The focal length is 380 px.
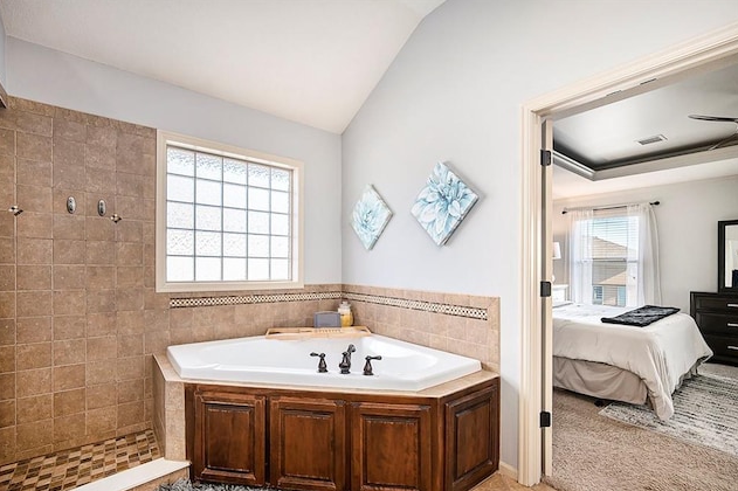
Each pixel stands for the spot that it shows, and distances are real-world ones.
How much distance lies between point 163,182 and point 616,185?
19.1 ft

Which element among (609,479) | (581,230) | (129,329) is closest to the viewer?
(609,479)

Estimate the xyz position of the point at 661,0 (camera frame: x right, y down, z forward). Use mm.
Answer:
(1282, -1074, 1643)

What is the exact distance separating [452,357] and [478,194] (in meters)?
1.05

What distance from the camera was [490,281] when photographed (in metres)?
2.33

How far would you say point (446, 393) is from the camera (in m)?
1.93

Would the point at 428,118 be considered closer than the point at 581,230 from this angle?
Yes

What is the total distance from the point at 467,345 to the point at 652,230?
4608 mm

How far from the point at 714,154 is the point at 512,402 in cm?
398

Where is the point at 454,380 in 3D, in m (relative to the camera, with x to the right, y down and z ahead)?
(0.48, 0.76, 2.11)

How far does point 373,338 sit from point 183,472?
152 centimetres

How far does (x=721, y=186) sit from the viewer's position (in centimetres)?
488

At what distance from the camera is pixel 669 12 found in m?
1.62

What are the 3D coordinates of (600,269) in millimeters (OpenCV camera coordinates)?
(3701, 382, 5989)

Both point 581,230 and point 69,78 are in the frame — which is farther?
point 581,230

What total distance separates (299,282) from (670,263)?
5.23 m

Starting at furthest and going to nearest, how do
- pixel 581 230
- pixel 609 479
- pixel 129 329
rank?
pixel 581 230 > pixel 129 329 > pixel 609 479

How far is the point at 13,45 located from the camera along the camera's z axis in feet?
7.29

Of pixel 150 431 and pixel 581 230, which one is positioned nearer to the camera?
pixel 150 431

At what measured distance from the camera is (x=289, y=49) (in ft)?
9.19

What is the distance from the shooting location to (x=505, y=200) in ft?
7.34

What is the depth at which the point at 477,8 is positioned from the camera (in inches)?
96.7

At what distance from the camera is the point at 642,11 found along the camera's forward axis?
1700mm
